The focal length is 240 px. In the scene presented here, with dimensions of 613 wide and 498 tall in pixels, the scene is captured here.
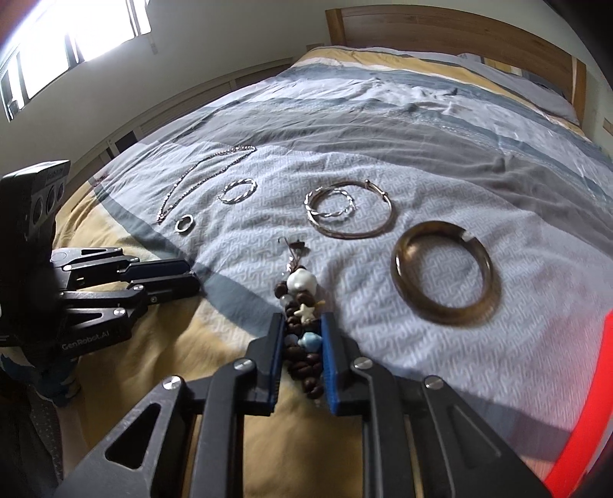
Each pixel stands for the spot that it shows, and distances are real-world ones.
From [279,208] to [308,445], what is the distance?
17.1 centimetres

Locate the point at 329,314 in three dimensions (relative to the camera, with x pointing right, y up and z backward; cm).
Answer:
(1.3, -2.8, -11.5)

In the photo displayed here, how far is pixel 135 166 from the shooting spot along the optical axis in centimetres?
38.7

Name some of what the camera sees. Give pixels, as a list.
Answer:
- window (69, 34)

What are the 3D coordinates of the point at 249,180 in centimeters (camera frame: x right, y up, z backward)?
(-5.7, 8.3, -23.6)

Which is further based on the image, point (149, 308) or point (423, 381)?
point (149, 308)

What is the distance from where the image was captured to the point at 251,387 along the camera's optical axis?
0.231 feet

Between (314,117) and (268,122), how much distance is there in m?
0.082

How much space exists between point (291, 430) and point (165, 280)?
0.124m

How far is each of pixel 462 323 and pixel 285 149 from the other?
26.4cm

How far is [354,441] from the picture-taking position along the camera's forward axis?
8.1cm

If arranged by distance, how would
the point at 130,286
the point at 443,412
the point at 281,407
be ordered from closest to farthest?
the point at 443,412, the point at 281,407, the point at 130,286

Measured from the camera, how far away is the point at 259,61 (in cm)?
131.0

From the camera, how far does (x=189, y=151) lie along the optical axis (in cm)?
34.8

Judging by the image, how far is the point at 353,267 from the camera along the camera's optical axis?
145 mm

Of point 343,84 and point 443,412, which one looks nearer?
point 443,412

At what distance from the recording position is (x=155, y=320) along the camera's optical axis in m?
0.143

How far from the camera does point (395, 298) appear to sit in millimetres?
126
